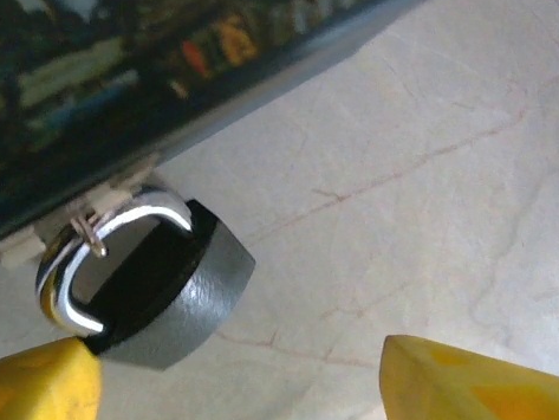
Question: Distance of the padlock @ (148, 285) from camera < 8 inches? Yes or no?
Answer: yes

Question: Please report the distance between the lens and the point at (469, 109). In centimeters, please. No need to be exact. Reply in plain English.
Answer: From the viewpoint of this photo, the point at (469, 109) is 13 centimeters away.

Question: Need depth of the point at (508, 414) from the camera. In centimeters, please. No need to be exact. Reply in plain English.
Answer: Seen from the camera, the point at (508, 414) lies at a depth of 8 centimeters.

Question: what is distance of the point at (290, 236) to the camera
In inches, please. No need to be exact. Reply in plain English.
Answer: In camera coordinates, the point at (290, 236) has a depth of 5 inches.

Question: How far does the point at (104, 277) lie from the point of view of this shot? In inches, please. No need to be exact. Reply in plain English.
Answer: In this image, the depth of the point at (104, 277) is roughly 4 inches.

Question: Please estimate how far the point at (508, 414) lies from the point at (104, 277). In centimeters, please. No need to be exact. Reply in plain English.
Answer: The 3D distance between the point at (508, 414) and the point at (104, 277) comes to 8 centimeters.

